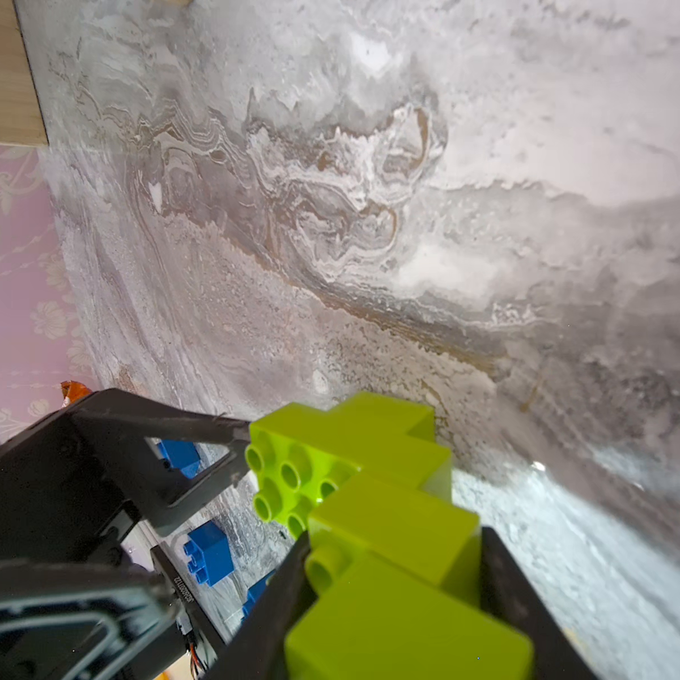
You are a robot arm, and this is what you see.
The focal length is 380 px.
Query: What's the straight-line gap from fingertip to the lime-green lego at (378,518)?
Result: 2.1 cm.
Query: does the gripper need to shift left to line up with the green brick at (310,447)
[A] Yes [B] No
Result: [A] Yes
Query: How far in front of the tool tip does the green brick at (310,447) sit along the approach axis, ignoring sideways offset?
[A] 2.1 cm [B] 9.7 cm [C] 5.8 cm [D] 3.5 cm
Result: [A] 2.1 cm
